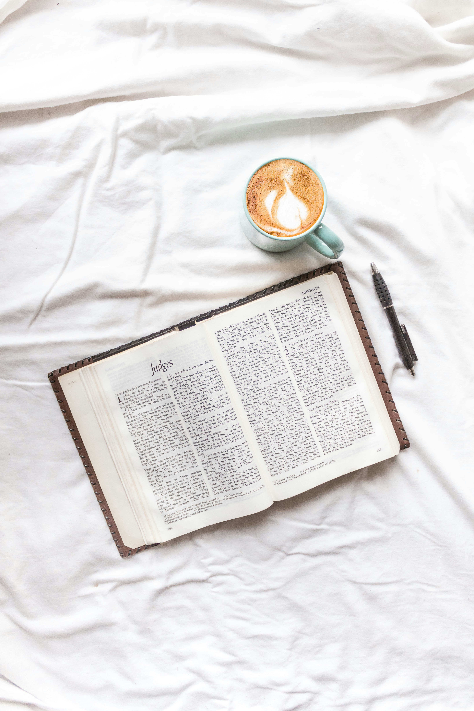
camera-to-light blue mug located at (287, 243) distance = 59.9 centimeters
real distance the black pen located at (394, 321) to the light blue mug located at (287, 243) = 15.8 centimeters
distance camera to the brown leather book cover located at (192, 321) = 62.4 centimeters
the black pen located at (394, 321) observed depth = 64.5 centimeters
